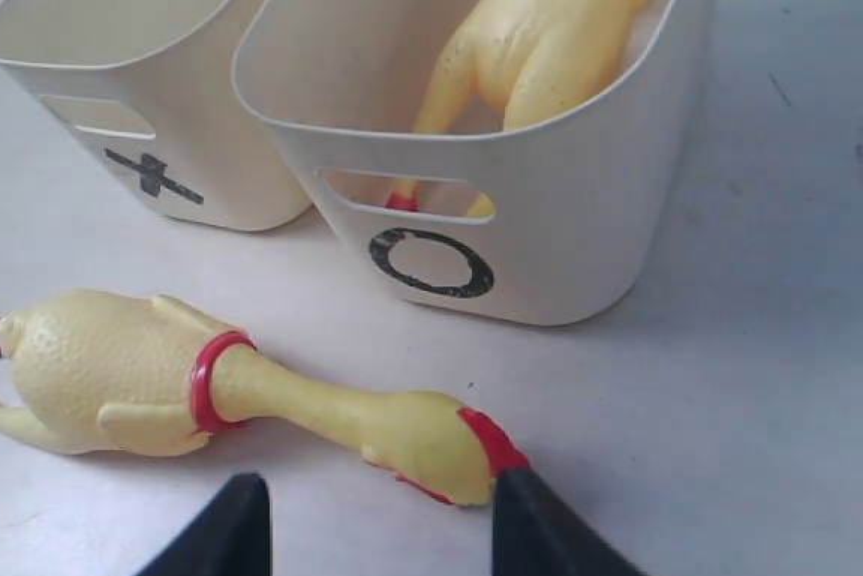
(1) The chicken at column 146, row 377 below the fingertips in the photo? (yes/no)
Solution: No.
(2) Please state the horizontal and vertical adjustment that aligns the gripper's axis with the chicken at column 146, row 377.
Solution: 11.1 cm left, 7.6 cm down.
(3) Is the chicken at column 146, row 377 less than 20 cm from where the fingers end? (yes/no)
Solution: No.
